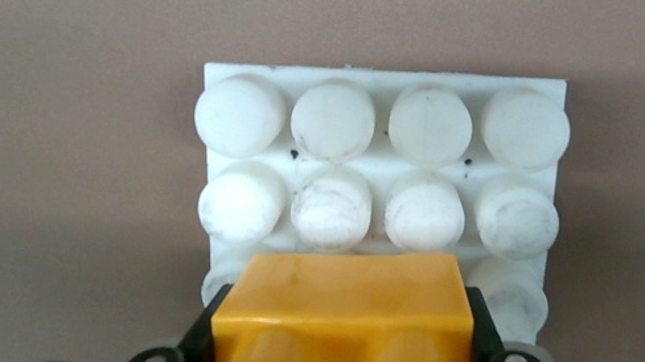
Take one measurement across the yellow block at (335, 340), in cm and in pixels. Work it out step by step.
Physical size ≈ 6.3 cm
Opposite edges: (214, 340), (471, 340)
Size in the image = 471 − 214 = 257 px
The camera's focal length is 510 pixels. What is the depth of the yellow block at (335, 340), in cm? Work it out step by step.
Depth = focal length × physical size / size in the image = 510 × 6.3 / 257 = 12.5 cm
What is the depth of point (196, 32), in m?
0.184
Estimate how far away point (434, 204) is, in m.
0.175
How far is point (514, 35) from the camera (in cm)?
18.1
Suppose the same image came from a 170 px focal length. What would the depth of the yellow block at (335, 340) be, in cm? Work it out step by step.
Depth = focal length × physical size / size in the image = 170 × 6.3 / 257 = 4.2 cm
